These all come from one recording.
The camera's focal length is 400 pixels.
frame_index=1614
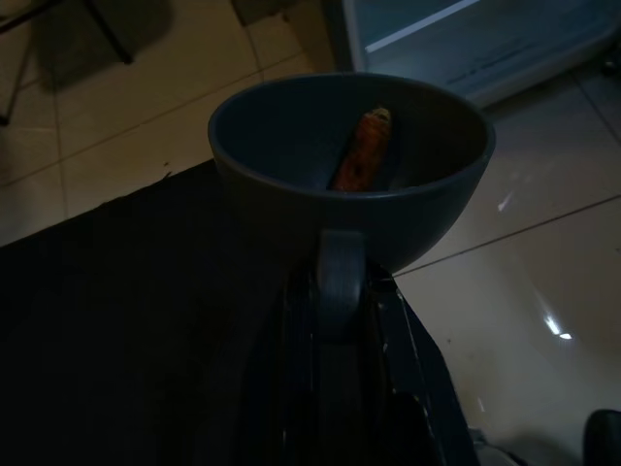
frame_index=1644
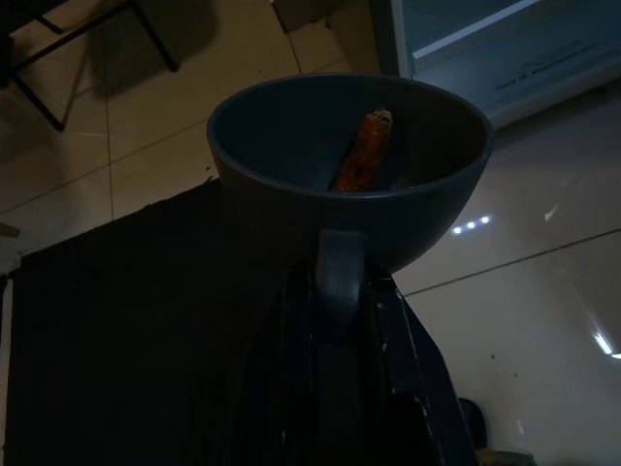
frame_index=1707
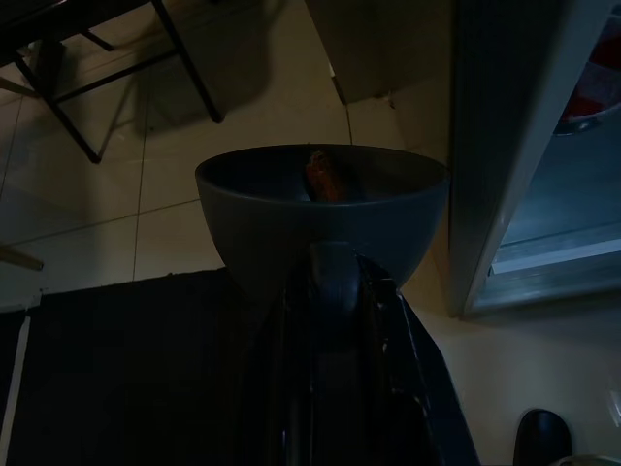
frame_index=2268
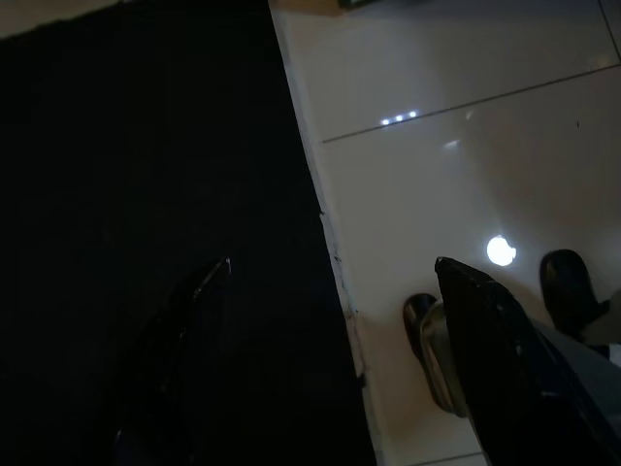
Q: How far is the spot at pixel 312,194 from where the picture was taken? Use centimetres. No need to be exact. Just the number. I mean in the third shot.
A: 23
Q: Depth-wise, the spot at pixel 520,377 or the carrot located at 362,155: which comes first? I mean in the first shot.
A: carrot located at 362,155
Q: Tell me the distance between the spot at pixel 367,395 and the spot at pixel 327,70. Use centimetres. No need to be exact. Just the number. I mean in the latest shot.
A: 54
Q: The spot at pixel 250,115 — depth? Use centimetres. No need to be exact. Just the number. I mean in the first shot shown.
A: 16
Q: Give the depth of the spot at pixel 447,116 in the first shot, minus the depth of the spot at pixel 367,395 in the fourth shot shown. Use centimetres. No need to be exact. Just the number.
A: -44
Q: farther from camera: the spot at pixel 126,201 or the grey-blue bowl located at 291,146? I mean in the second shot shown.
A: spot at pixel 126,201
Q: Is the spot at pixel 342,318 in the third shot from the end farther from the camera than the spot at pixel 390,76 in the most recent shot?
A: no
